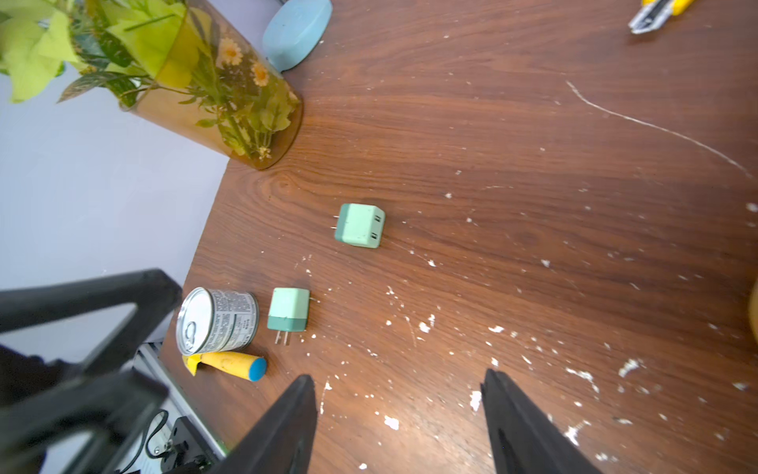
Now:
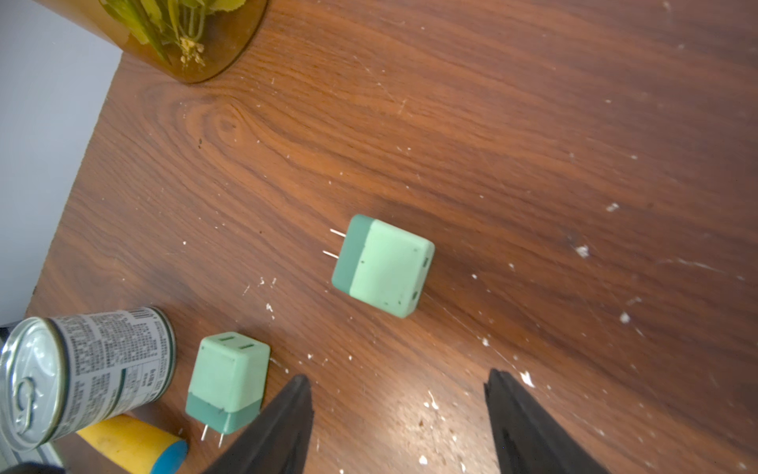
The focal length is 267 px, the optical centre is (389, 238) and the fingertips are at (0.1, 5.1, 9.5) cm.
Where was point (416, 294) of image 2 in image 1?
[375, 235]
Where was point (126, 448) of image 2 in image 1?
[235, 361]
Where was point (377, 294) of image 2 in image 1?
[354, 236]
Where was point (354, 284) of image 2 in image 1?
[344, 234]
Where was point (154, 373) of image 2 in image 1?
[249, 321]
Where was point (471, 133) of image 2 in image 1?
[396, 157]
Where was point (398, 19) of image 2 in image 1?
[361, 114]
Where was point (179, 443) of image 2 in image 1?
[262, 358]
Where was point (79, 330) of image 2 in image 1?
[216, 292]
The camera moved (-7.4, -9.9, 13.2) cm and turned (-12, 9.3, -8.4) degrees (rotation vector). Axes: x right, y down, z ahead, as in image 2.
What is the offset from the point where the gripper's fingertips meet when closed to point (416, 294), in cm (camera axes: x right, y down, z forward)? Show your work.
In image 1: (375, 235)
Lens distortion: small
With the camera's turn undone = (375, 235) rotated by (12, -9.3, 8.4) degrees = (335, 172)
Parallax in y = 172 - 294 = -122 px
Pixels from centre = 172 - 238 = -66 px
Depth = (focal length * move down - pixels from centre * move ahead) / parallax = (267 * (-9.9) - (-66) * 13.2) / (-122) = (-2643.3 - (-871.2)) / (-122) = -1772.1 / (-122) = 14.5 cm
Right of the camera ≈ 1.4 cm
Down from the camera ≈ 2.8 cm
From the fingertips = (right, down, depth) - fingertips = (1.4, 2.8, 14.5) - (0.1, 5.1, 9.5) = (1.3, -2.3, 5.0) cm
Would the fingertips close on that exact spot? no
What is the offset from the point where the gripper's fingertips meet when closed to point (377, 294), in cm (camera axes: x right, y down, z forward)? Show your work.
In image 1: (354, 236)
Lens distortion: small
With the camera's turn undone = (354, 236) rotated by (12, -9.3, 8.4) degrees = (312, 169)
Parallax in y = 169 - 294 = -125 px
Pixels from centre = 169 - 238 = -69 px
Depth = (focal length * move down - pixels from centre * move ahead) / parallax = (267 * (-9.9) - (-69) * 13.2) / (-125) = (-2643.3 - (-910.8)) / (-125) = -1732.5 / (-125) = 13.9 cm
Right of the camera ≈ -0.6 cm
Down from the camera ≈ 2.7 cm
From the fingertips = (right, down, depth) - fingertips = (-0.6, 2.7, 13.9) - (0.1, 5.1, 9.5) = (-0.7, -2.4, 4.4) cm
Would the fingertips close on that exact spot? no
